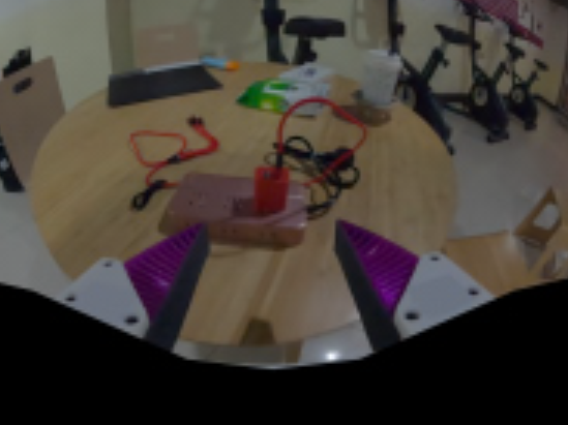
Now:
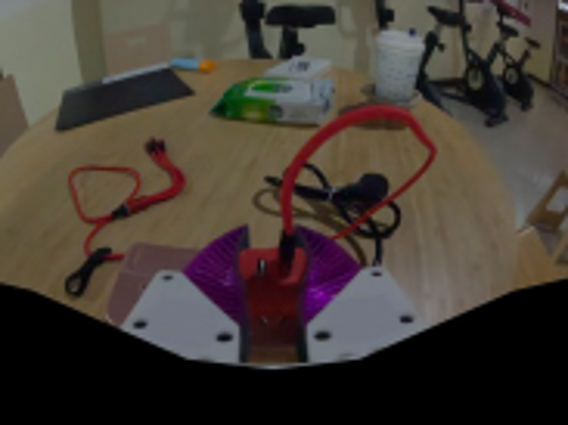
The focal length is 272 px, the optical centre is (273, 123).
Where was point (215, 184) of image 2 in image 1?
[239, 147]
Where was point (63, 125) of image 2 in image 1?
[114, 103]
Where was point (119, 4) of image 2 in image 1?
[149, 0]
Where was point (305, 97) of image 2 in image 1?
[307, 96]
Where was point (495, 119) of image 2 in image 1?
[496, 135]
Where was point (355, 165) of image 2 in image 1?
[336, 143]
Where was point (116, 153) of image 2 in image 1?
[165, 124]
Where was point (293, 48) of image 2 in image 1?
[306, 55]
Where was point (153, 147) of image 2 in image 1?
[194, 121]
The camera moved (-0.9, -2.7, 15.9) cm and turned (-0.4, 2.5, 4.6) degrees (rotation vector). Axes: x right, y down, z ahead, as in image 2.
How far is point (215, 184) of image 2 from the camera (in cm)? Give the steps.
Match in image 1: (239, 147)
Lens distortion: small
Corrected for the turn = (239, 147) rotated by (0.4, -2.5, -4.6) degrees = (229, 148)
Parallax in y = 148 − 184 = -36 px
Pixels from centre = 148 − 123 = 25 px
Depth = (focal length × move down − pixels from centre × move ahead) / parallax = (272 × (-2.7) − 25 × 15.9) / (-36) = (-734.4 − 397.5) / (-36) = -1131.9 / (-36) = 31.4 cm
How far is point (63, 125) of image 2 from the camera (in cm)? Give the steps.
Match in image 1: (114, 103)
Lens distortion: too large to triangulate
Depth by eye ≈ 41.4 cm
